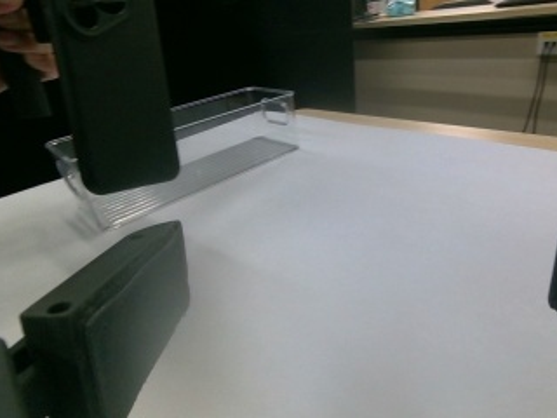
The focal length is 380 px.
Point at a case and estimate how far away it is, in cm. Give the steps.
Position in the image: (112, 86)
Opposite edges: (65, 98), (165, 76)
Size in pixels = sqrt((165 - 65)^2 + (98 - 76)^2) = 102 px
True size ≈ 7.1 cm
Distance from the camera = focal length * true size / size in pixels = 380 * 7.1 / 102 = 26.5 cm
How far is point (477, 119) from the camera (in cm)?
154.8
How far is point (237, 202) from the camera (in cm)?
37.9
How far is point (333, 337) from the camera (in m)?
0.211
